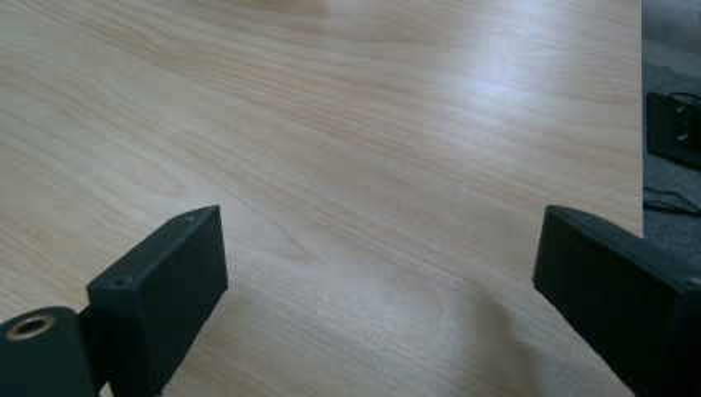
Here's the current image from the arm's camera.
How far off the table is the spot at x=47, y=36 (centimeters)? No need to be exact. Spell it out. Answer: Zero centimetres.
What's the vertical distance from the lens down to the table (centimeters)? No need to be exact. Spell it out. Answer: Ten centimetres.
